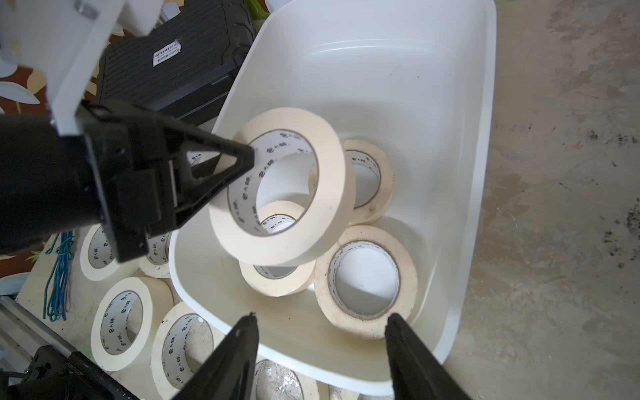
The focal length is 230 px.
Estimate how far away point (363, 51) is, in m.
0.40
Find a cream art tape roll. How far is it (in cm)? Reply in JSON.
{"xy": [361, 236], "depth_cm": 27.0}
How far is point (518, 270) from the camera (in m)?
0.25
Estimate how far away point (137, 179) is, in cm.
11.5
